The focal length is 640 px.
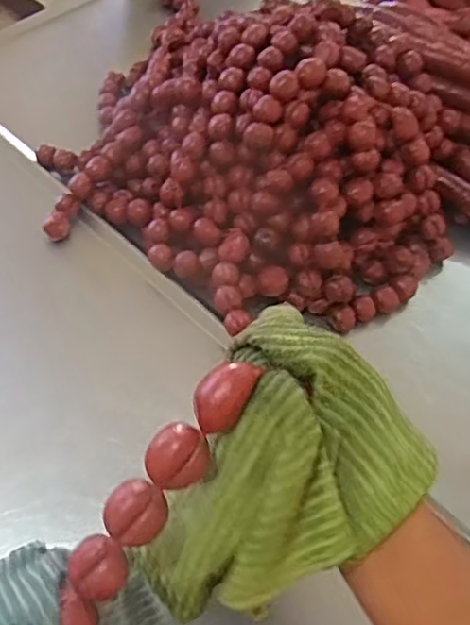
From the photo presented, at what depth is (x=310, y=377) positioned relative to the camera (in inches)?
14.56

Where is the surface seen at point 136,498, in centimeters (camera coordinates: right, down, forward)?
(-5.7, 10.7, 37.5)

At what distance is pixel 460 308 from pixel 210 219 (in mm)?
355

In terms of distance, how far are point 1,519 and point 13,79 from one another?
720mm

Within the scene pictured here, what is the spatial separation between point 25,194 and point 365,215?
1.581ft

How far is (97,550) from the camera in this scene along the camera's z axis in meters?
0.375

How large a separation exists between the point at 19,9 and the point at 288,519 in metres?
2.445

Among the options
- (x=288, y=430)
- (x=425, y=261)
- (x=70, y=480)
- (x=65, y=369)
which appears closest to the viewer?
(x=288, y=430)

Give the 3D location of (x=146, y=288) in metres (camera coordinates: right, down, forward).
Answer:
(-0.116, -0.032, 0.833)

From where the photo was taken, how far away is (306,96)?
30.54 inches

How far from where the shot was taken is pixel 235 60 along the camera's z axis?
0.824 meters

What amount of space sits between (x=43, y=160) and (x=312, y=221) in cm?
41.6

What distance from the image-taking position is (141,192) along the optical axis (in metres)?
0.855

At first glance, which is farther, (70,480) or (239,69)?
(239,69)

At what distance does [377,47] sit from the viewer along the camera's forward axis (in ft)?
2.785

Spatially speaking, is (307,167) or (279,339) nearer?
(279,339)

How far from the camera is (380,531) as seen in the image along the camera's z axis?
385 mm

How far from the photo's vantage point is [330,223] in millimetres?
774

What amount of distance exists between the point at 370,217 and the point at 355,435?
48.5 cm

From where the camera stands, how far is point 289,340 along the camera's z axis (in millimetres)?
379

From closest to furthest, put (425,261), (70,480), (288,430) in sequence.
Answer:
(288,430) < (70,480) < (425,261)

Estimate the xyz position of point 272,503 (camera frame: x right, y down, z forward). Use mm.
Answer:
(20, 106, 369)

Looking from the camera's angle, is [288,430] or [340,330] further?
[340,330]
